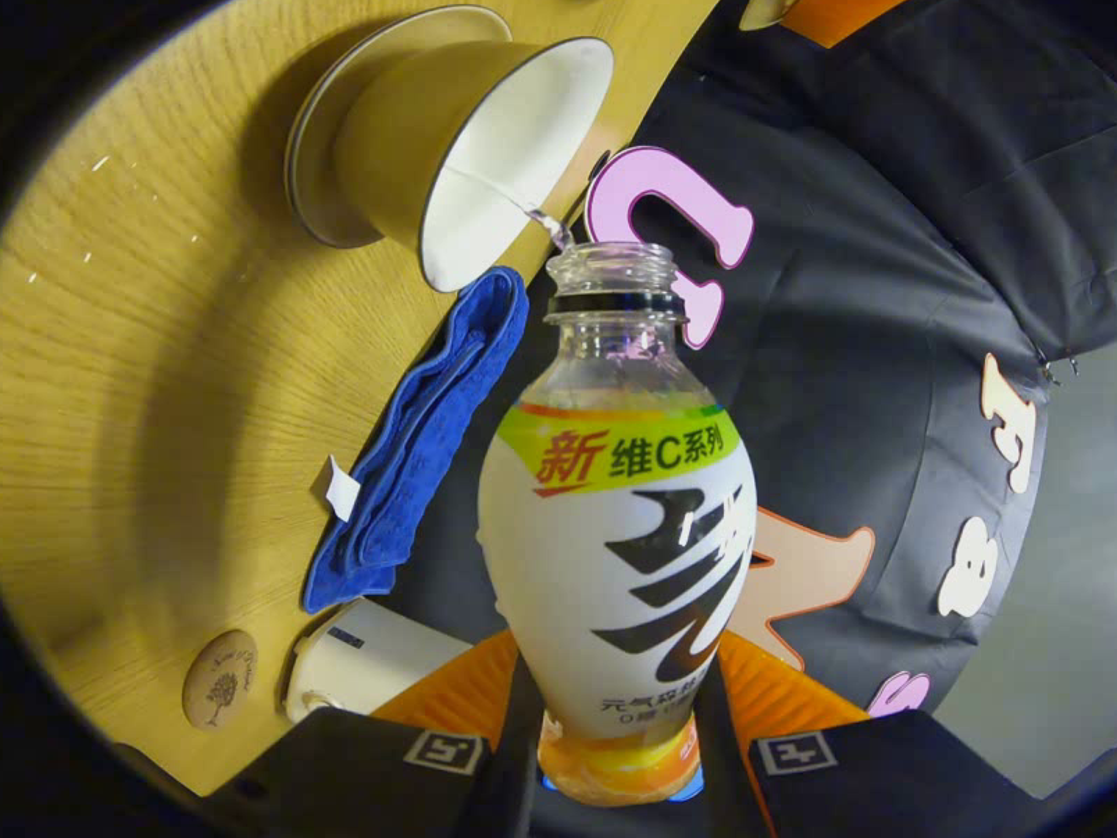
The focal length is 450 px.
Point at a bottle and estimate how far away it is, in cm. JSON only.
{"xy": [616, 487], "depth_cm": 7.7}
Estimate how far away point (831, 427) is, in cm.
69.6
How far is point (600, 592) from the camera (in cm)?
7.8
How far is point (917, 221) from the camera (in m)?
0.745
